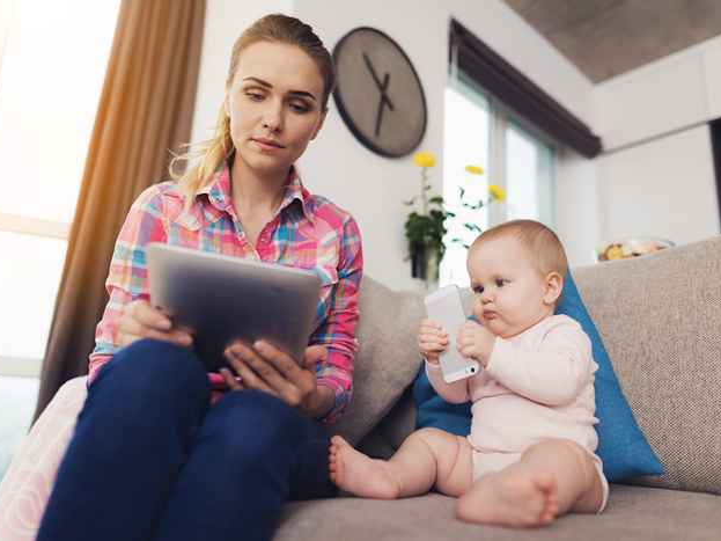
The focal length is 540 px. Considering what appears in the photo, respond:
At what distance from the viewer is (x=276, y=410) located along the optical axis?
67cm

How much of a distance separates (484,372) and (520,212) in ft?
9.15

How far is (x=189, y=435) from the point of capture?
0.66 meters

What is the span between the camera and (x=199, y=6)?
2082mm

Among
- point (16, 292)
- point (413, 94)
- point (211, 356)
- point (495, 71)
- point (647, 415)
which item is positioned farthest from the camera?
point (495, 71)

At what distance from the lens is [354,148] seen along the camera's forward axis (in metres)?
2.18

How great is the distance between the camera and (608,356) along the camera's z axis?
1014 millimetres

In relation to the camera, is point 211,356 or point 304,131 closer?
point 211,356

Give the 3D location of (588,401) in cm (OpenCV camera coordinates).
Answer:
(37, 21, 88)

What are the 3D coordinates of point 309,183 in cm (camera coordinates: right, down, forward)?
(-19, -32, 199)

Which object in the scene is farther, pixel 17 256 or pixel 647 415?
pixel 17 256

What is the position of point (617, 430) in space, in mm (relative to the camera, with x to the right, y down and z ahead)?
(429, 266, 894)

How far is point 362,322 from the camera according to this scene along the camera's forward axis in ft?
3.91

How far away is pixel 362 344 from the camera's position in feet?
3.85

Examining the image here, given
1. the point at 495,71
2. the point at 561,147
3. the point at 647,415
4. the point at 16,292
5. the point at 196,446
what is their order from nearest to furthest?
the point at 196,446 < the point at 647,415 < the point at 16,292 < the point at 495,71 < the point at 561,147

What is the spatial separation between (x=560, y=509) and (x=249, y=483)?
15.3 inches

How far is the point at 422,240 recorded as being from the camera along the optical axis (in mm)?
2281

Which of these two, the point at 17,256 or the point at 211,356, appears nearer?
the point at 211,356

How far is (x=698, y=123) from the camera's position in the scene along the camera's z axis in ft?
11.0

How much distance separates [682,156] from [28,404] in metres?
3.72

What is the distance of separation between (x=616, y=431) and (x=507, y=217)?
2.62m

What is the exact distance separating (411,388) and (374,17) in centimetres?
177

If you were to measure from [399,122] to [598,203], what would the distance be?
203 cm
